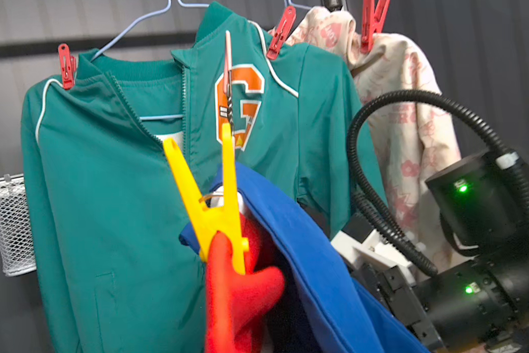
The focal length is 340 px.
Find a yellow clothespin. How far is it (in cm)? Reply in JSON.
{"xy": [213, 220], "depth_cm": 14.8}
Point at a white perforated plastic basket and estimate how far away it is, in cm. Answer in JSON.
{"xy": [6, 191], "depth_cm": 41.2}
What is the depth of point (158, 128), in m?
0.43
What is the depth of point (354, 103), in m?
0.38
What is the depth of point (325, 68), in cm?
39.0
